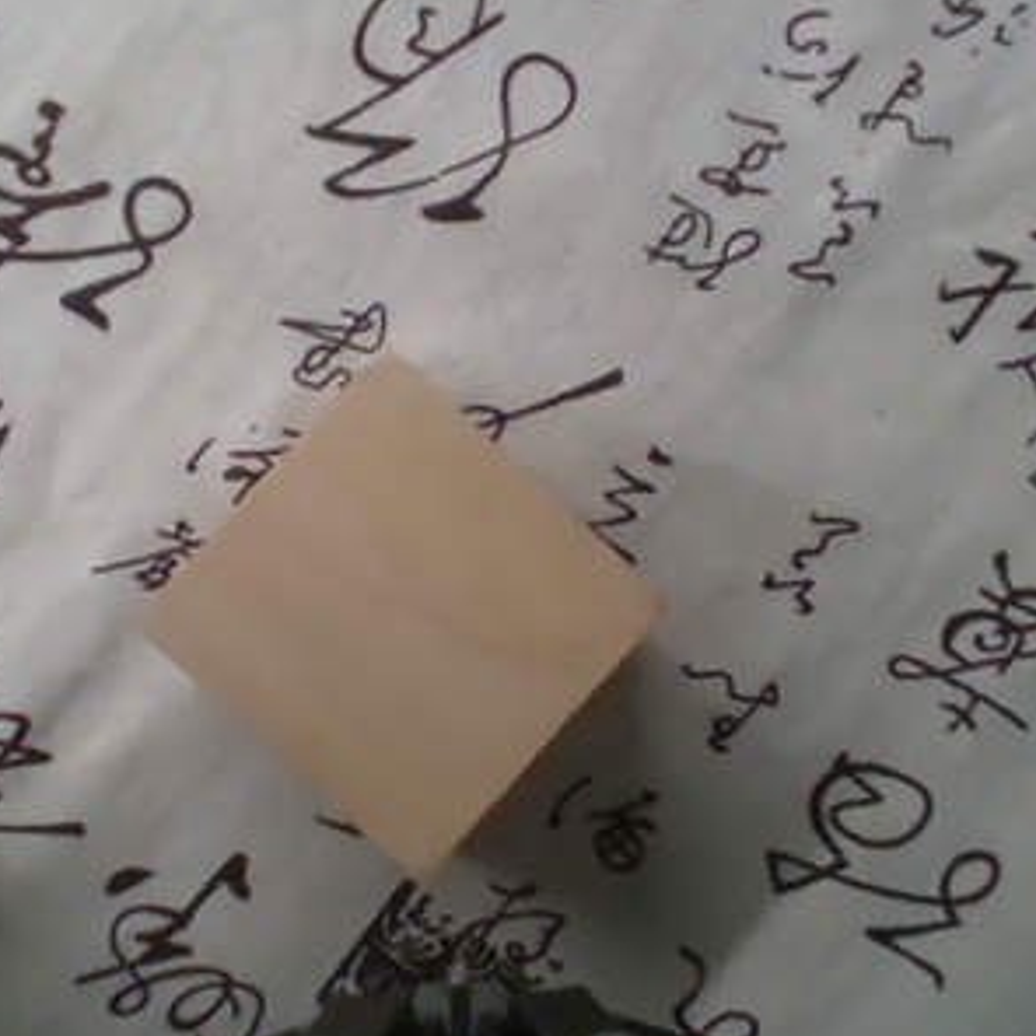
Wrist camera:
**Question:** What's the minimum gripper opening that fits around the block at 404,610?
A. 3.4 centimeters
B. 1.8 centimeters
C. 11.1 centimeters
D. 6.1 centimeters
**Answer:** D

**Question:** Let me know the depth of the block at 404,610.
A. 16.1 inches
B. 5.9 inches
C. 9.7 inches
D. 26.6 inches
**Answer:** C

